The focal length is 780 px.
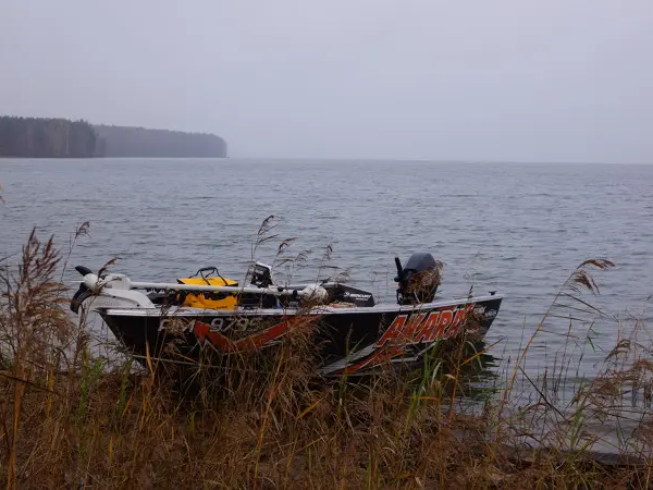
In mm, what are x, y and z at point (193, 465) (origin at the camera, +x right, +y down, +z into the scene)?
(-659, 1091, 3907)

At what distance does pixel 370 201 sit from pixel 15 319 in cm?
4928

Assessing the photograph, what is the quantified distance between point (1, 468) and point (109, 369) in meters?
3.41

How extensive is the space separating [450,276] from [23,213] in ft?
73.0

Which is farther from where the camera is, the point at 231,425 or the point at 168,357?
the point at 168,357

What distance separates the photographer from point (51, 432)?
12.8ft

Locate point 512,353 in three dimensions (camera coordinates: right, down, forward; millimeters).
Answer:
(2502, 1460, 10456)

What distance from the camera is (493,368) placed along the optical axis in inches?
355

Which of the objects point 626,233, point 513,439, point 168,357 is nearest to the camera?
point 513,439

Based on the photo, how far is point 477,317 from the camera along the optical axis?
16.2ft

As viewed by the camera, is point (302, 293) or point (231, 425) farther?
point (302, 293)

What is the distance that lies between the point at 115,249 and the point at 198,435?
1795 cm

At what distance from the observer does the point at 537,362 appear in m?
10.1

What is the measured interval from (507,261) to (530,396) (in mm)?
13687

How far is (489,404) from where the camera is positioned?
4.79 metres

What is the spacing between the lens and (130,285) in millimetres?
8078

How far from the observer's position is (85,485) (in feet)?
11.7

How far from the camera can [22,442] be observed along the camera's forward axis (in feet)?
12.8

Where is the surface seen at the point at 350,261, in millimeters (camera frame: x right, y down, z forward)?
(625, 429, 19898)

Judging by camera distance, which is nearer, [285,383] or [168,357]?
[285,383]

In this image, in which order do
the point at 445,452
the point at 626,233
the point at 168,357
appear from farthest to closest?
1. the point at 626,233
2. the point at 168,357
3. the point at 445,452

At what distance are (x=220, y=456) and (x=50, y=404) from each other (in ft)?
3.06

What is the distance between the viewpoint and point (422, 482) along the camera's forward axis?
3.62m
